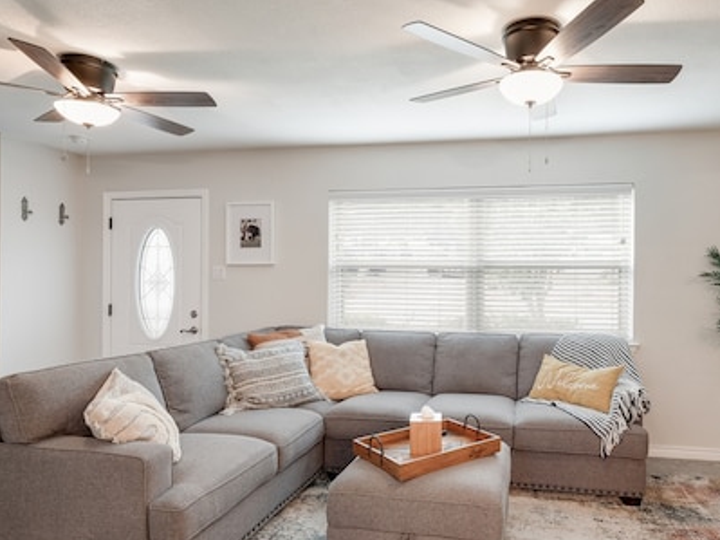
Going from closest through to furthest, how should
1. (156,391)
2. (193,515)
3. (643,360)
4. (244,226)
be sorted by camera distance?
(193,515) → (156,391) → (643,360) → (244,226)

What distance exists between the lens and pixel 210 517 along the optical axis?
2190 mm

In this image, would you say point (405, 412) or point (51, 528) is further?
point (405, 412)

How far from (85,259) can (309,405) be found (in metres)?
3.17

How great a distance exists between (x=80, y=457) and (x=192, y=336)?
112 inches

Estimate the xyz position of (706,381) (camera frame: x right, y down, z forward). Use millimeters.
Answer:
(2624, 850, 3461)

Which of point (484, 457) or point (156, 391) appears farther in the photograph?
point (156, 391)

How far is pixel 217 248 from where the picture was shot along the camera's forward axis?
4.96 metres

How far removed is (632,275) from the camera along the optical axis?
3.70m

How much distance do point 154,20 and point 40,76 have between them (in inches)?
48.2

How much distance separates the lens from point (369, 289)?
14.8ft

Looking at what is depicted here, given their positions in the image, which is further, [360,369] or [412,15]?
[360,369]

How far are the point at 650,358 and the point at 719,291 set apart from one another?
0.72 m

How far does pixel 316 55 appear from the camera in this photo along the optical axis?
8.93ft

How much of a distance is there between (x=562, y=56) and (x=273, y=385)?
2546 mm

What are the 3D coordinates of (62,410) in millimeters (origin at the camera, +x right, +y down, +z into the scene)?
(-1251, 610, 2420)

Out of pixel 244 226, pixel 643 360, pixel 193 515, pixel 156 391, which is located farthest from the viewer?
pixel 244 226

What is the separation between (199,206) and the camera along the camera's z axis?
5016mm

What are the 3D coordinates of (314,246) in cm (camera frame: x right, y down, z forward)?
(-37, -20, 466)

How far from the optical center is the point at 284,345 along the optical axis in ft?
12.1

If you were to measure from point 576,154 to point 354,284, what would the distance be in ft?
7.11

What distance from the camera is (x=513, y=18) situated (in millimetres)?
2137

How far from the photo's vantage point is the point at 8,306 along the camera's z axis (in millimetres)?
4860
